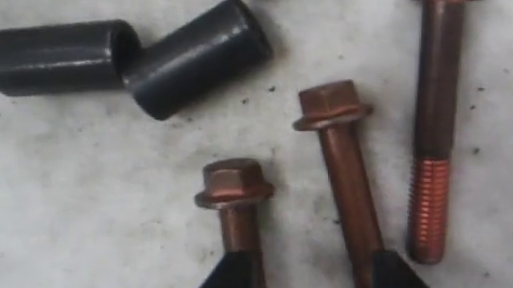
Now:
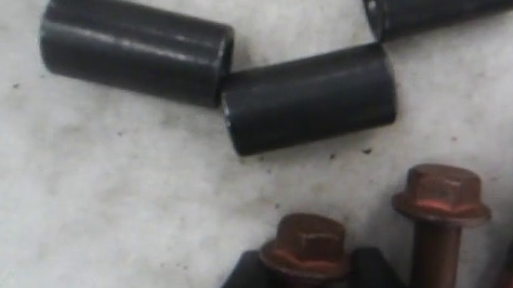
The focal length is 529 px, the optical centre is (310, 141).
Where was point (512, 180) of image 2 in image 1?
[404, 77]
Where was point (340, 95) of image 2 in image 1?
[211, 48]
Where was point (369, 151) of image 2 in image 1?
[273, 88]
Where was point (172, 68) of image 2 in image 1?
[81, 66]
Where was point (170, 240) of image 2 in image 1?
[141, 203]
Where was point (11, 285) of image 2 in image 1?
[41, 265]
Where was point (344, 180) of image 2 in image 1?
[260, 118]
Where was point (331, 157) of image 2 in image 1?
[244, 102]
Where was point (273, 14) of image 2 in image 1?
[162, 1]
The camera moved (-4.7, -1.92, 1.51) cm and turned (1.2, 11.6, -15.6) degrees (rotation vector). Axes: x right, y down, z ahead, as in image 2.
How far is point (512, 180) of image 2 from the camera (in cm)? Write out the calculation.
Same point in image 1: (404, 77)
Lens distortion: small
Corrected for the turn = (404, 77) rotated by (-1.2, -11.6, 15.6) degrees = (309, 102)
Shift in x = 309 - 512 = -203 px
Pixels from centre = 309 - 310 = -1 px
Depth = (focal length · move right - pixels from centre · move ahead) / shift = (529 · (-4.7) - (-1) · 1.51) / (-203) = (-2486.3 - (-1.51)) / (-203) = -2484.79 / (-203) = 12.2 cm
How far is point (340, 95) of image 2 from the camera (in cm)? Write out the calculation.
Same point in image 1: (211, 48)
Lens distortion: small
Corrected for the turn = (211, 48) rotated by (-1.2, -11.6, 15.6) degrees = (126, 15)
Shift in x = 126 - 340 = -214 px
Pixels from centre = 126 - 310 = -184 px
Depth = (focal length · move right - pixels from centre · move ahead) / shift = (529 · (-4.7) - (-184) · 1.51) / (-214) = (-2486.3 - (-277.84)) / (-214) = -2208.46 / (-214) = 10.3 cm
